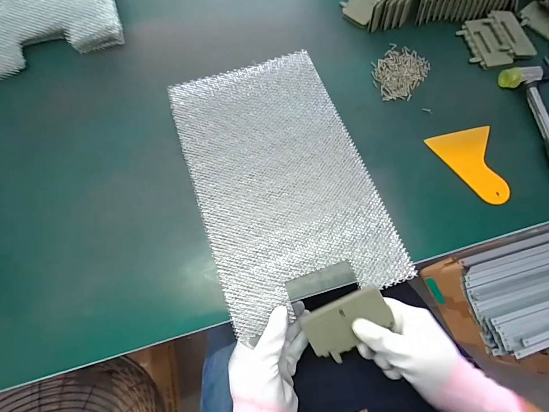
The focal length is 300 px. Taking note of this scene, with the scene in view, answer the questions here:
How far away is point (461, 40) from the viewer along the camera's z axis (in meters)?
0.422

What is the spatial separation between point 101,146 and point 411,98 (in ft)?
1.577

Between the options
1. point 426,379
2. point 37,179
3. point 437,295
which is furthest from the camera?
point 437,295

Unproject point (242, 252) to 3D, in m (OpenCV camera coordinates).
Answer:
(-0.034, 0.052, 0.335)

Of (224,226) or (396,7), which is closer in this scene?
(224,226)

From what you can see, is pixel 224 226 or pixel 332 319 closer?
pixel 332 319

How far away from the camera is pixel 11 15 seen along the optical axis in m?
0.421

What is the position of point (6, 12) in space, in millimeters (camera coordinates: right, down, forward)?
(-366, -264, 424)

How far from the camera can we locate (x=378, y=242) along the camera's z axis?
1.092ft

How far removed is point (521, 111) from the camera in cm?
38.4

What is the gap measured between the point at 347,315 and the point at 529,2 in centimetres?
53.4

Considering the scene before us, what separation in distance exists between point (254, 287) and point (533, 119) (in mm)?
412

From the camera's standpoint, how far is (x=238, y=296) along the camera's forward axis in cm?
32.0

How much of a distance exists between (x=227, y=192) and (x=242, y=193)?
0.018 m

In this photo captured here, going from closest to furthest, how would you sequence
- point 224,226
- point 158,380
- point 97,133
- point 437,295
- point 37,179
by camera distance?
point 224,226
point 37,179
point 97,133
point 158,380
point 437,295

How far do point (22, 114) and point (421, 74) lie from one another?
0.576m

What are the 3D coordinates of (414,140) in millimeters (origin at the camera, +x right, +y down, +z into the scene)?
(193, -90, 403)

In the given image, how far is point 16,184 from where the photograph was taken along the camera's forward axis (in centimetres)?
42.0

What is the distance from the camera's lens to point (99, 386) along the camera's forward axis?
591mm

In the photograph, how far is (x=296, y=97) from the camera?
40.0cm

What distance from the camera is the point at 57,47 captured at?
469 millimetres

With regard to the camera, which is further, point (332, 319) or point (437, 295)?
point (437, 295)
